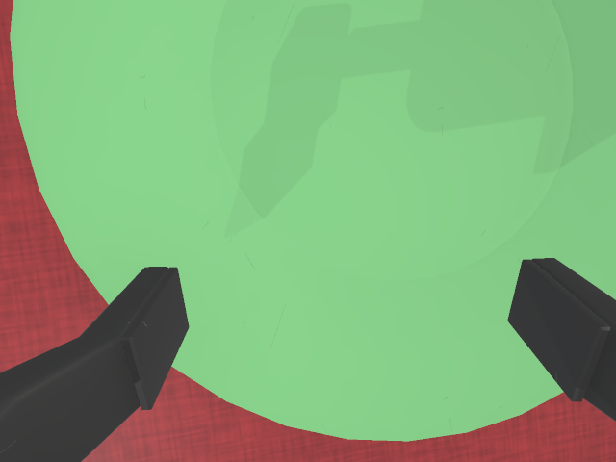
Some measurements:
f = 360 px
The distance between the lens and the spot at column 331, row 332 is 0.134 m.
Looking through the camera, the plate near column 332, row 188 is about 0.138 m away.
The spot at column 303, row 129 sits 0.136 m from the camera.
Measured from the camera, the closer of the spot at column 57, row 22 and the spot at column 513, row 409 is the spot at column 57, row 22.
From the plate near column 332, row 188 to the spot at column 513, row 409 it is 0.106 m.
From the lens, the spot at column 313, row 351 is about 0.130 m away.
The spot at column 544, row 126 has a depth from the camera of 0.150 m.
